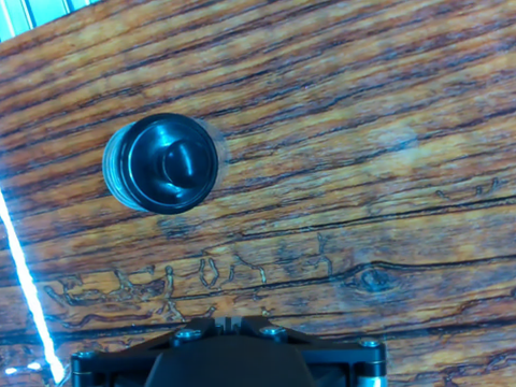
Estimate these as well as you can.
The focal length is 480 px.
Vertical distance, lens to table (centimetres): 39
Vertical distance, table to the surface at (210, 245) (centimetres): 0
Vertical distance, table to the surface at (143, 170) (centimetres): 12
